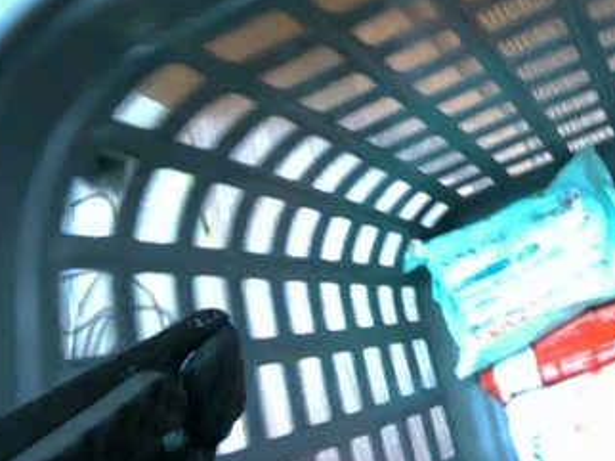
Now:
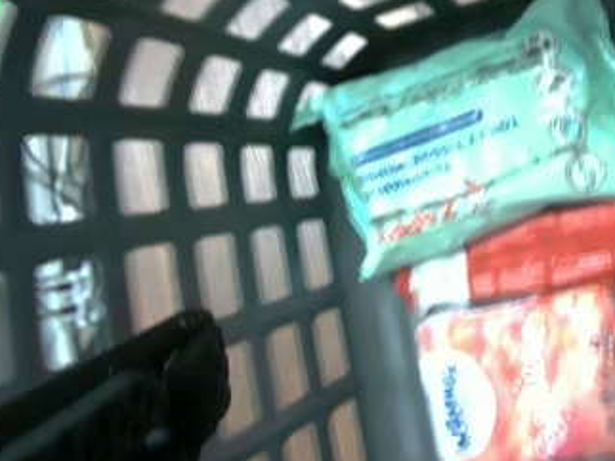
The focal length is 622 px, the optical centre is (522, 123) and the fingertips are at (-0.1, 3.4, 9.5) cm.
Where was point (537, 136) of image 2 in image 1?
[578, 257]
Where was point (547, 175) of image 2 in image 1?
[587, 283]
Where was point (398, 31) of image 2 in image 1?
[470, 198]
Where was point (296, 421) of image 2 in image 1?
out of view
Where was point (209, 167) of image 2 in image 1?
[362, 300]
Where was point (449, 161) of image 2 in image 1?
[520, 281]
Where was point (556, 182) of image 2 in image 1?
[594, 287]
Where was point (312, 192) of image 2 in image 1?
[416, 318]
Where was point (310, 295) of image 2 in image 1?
[420, 395]
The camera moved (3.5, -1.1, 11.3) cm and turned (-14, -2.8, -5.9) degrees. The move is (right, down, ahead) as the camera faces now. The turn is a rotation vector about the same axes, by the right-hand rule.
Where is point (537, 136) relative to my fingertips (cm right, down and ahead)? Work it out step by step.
Same point in image 1: (578, 257)
Lens distortion: small
Corrected for the turn = (578, 257) rotated by (14, 2.8, 5.9) degrees = (601, 110)
Disparity in x = 601 - 537 = 64 px
Pixels from centre = 601 - 522 = 79 px
Depth = (focal length × move right - pixels from centre × move ahead) / disparity = (622 × 3.5 - 79 × 11.3) / 64 = (2177 - 892.7) / 64 = 1284.3 / 64 = 20.1 cm
Right of the camera = (x - centre x) × depth / focal length = (537 - 522) × 20.1 / 622 = 0.5 cm
Down from the camera = (y - centre y) × depth / focal length = (136 - 123) × 20.1 / 622 = 0.4 cm
From the fingertips = (right, down, depth) - fingertips = (0.5, 0.4, 20.1) - (-0.1, 3.4, 9.5) = (0.6, -3.0, 10.6) cm
Between the fingers? no
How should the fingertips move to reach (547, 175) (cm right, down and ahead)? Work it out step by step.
Same point in image 1: (587, 283)
Lens distortion: small
Corrected for the turn = (587, 283) rotated by (14, 2.8, 5.9) degrees = (607, 135)
Disparity in x = 607 - 547 = 60 px
Pixels from centre = 607 - 522 = 85 px
Depth = (focal length × move right - pixels from centre × move ahead) / disparity = (622 × 3.5 - 85 × 11.3) / 60 = (2177 - 960.5) / 60 = 1216.5 / 60 = 20.3 cm
Right of the camera = (x - centre x) × depth / focal length = (547 - 522) × 20.3 / 622 = 0.8 cm
Down from the camera = (y - centre y) × depth / focal length = (175 - 123) × 20.3 / 622 = 1.7 cm
From the fingertips = (right, down, depth) - fingertips = (0.8, 1.7, 20.3) - (-0.1, 3.4, 9.5) = (0.9, -1.7, 10.8) cm
Between the fingers? no
